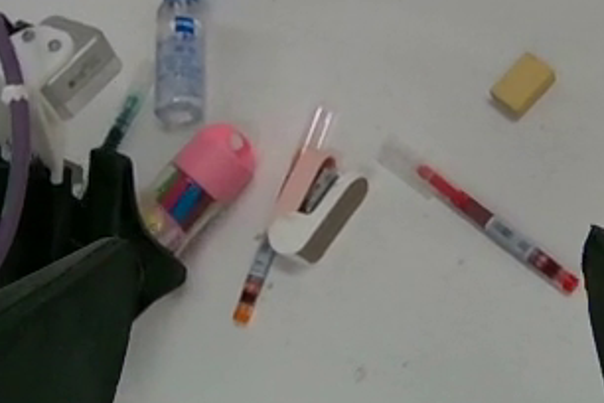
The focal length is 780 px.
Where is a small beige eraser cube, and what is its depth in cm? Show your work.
Pixel: (529, 76)
Edge pixels: (501, 106), (544, 63)
Size in pixels = √((544 - 501)² + (106 - 63)²) = 61 px
True size ≈ 3.5 cm
Depth = focal length × true size / size in pixels = 780 × 3.5 / 61 = 44.8 cm
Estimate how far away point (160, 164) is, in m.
0.522
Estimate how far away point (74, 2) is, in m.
0.608
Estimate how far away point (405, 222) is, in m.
0.451
